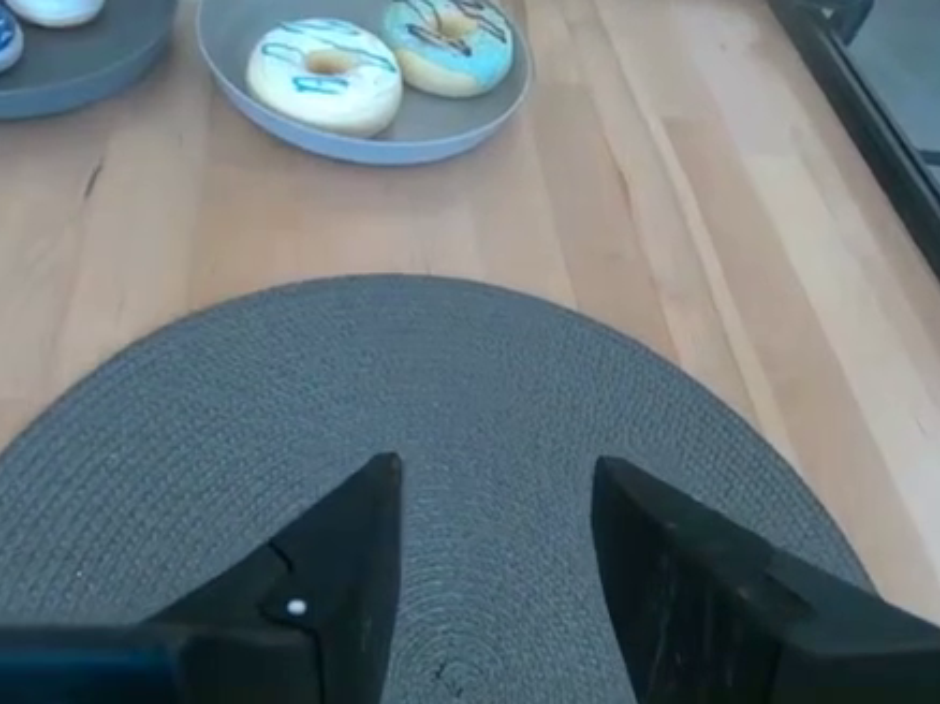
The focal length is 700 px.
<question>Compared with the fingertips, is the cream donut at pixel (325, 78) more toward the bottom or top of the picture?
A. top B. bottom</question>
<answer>A. top</answer>
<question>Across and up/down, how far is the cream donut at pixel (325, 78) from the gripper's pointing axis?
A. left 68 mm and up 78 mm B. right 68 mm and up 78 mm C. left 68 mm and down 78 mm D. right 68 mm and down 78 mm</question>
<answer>A. left 68 mm and up 78 mm</answer>
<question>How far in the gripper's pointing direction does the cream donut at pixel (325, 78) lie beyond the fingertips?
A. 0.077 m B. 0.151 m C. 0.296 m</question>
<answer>C. 0.296 m</answer>
